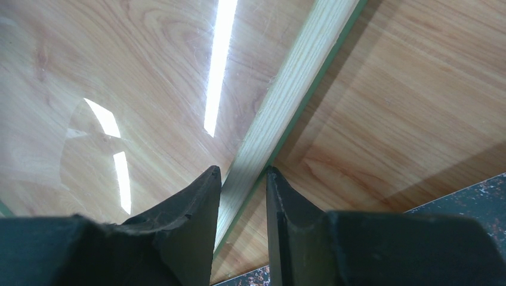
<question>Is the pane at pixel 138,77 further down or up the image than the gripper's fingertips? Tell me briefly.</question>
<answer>The pane at pixel 138,77 is further up in the image.</answer>
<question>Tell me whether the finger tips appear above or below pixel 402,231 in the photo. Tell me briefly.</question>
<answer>In the photo, the finger tips are above pixel 402,231.</answer>
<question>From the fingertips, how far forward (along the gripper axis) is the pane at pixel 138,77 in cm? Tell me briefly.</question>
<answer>6.7 cm or so.</answer>
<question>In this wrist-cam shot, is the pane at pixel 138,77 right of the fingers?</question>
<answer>No.</answer>
